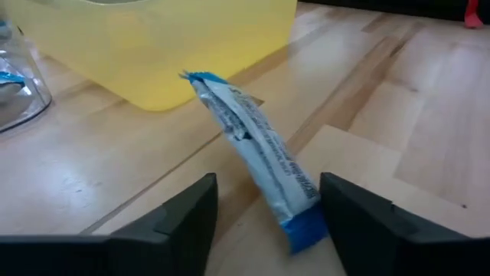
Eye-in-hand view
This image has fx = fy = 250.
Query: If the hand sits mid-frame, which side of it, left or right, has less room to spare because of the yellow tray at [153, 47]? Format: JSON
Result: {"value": "left"}
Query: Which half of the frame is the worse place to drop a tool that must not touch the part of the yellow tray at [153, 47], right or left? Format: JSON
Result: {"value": "left"}
